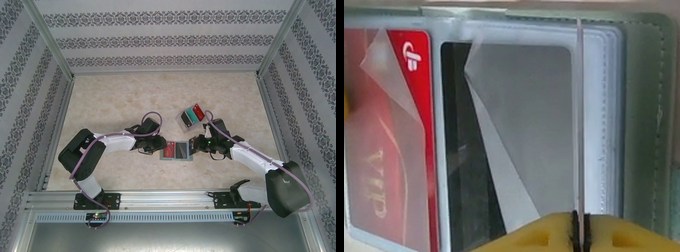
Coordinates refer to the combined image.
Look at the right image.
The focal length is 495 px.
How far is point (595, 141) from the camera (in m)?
0.138
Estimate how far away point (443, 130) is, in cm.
17.4
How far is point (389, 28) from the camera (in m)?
0.185
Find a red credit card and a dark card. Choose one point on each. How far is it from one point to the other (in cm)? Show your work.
Red credit card: at (394, 138), depth ≈ 19.2 cm
Dark card: at (471, 149), depth ≈ 16.8 cm
Gap in the image plane ≈ 3.5 cm
Depth gap = 19.2 − 16.8 = 2.4 cm
Total distance = √(gap in the image plane² + depth gap²) = √(3.5² + 2.4²) = 4.2 cm
